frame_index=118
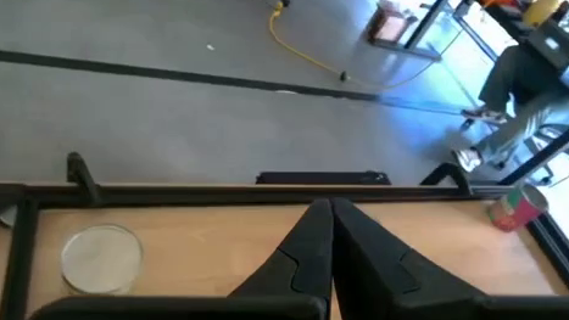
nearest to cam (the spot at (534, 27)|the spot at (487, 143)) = spot at (534, 27)
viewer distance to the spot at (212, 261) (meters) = 0.49
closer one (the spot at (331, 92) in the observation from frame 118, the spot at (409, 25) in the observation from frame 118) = spot at (331, 92) in the observation from frame 118
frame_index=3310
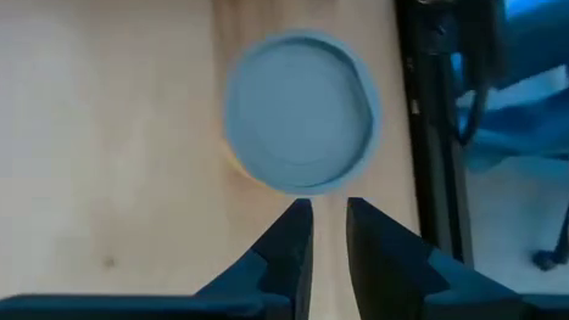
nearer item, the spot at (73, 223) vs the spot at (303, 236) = spot at (303, 236)
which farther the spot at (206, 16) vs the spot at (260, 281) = spot at (206, 16)
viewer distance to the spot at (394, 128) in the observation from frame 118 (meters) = 2.32
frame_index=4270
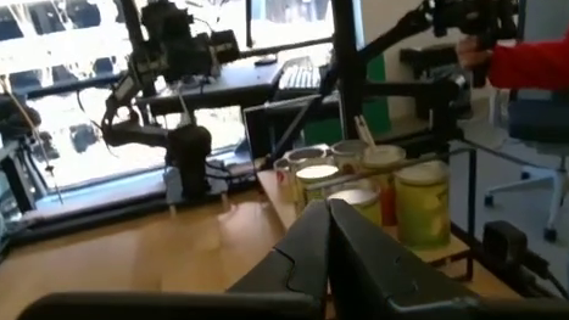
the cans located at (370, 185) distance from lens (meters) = 0.48
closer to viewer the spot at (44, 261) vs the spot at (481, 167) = spot at (44, 261)
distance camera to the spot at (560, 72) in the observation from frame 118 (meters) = 1.66
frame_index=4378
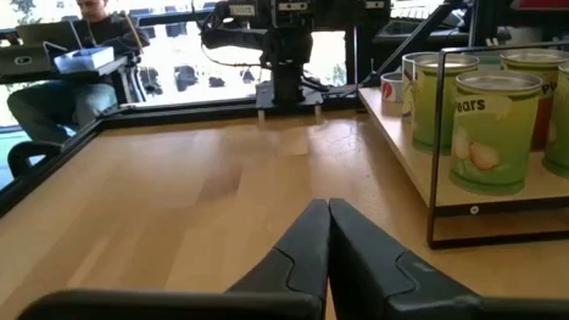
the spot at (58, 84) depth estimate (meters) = 2.20
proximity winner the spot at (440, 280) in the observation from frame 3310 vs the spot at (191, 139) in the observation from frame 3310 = spot at (440, 280) in the observation from frame 3310
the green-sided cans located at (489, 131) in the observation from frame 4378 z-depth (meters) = 0.33
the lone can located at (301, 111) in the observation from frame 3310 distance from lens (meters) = 0.15
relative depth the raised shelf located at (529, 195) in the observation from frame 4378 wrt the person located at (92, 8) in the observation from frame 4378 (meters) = -1.98
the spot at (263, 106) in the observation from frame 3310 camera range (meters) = 0.15
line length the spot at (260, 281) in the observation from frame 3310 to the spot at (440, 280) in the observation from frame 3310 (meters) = 0.03
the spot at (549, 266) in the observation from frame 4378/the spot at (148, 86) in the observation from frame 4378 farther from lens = spot at (148, 86) in the observation from frame 4378
